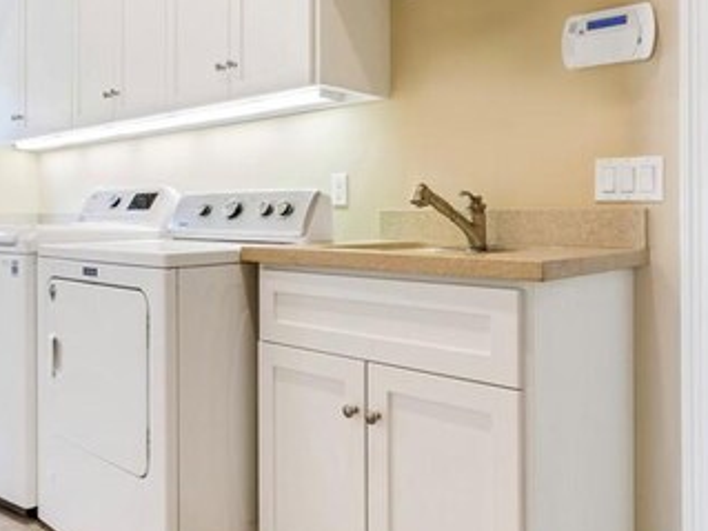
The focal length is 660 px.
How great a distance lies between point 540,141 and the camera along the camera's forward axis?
1860mm

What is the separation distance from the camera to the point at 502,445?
134 cm

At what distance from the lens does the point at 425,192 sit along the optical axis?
5.28 ft

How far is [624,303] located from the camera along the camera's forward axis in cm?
172

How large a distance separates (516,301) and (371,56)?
1101 millimetres

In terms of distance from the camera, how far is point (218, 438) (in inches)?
68.3

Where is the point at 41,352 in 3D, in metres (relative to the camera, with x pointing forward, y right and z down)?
(2.00, -0.99, 0.27)

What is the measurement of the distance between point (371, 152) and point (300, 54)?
17.1 inches

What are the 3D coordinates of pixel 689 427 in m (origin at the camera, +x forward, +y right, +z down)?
(1.73, 0.79, 0.38)

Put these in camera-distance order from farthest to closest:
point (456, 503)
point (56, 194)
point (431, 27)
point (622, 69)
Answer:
1. point (56, 194)
2. point (431, 27)
3. point (622, 69)
4. point (456, 503)

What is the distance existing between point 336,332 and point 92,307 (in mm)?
723

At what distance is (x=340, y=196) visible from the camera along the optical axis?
2.31m

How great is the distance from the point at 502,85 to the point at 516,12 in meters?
0.20

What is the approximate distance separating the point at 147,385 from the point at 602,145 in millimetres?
1311

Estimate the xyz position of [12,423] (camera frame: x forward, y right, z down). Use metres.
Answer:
(2.08, -1.12, 0.51)

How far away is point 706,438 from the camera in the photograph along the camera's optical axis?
67.3 inches

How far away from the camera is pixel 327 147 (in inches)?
92.7

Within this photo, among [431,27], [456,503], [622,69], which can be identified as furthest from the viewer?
[431,27]

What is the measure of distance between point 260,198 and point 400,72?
0.62 m

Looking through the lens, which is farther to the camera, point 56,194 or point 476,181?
point 56,194

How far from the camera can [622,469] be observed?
1.73m

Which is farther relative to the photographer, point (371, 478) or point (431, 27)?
point (431, 27)

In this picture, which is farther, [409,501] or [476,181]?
[476,181]
